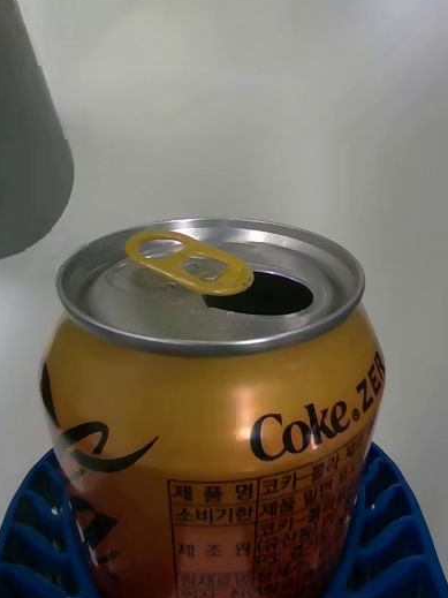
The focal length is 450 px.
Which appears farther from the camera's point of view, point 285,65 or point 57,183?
point 285,65

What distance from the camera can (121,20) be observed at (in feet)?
1.42

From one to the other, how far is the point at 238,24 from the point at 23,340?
0.36m

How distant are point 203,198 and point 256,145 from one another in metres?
0.07

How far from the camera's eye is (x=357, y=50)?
44.7 centimetres

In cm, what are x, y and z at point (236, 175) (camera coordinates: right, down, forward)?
(1.2, -11.4, 41.6)

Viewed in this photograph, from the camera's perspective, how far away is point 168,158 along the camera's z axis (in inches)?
16.30

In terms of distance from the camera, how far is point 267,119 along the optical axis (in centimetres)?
42.7

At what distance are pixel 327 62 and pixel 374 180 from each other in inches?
5.08

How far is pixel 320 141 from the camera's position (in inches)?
16.84

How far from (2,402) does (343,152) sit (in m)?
0.38

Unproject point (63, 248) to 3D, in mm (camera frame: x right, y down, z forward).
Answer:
(-141, -45, 394)

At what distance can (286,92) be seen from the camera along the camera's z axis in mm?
433

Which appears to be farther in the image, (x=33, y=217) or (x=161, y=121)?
(x=161, y=121)

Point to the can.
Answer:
(212, 425)

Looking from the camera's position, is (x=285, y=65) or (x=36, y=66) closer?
(x=36, y=66)

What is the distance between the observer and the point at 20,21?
0.793 feet

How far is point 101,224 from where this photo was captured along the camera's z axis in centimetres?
39.9
